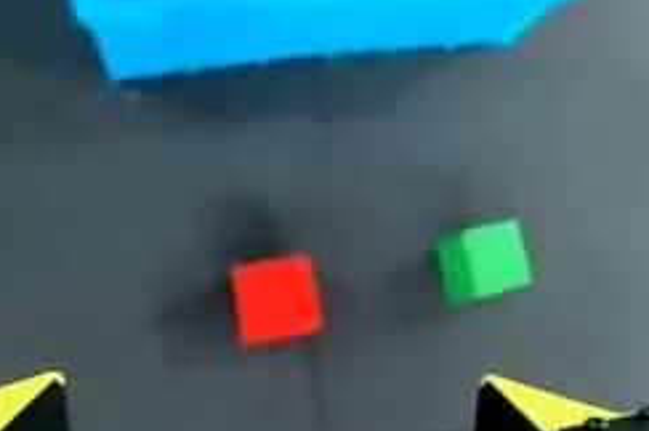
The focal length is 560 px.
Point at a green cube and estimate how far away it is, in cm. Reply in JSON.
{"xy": [480, 259], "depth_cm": 23.2}
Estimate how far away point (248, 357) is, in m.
0.237
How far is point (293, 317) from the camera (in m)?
0.215
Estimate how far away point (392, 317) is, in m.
0.250
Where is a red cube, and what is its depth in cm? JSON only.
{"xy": [275, 291], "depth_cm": 21.7}
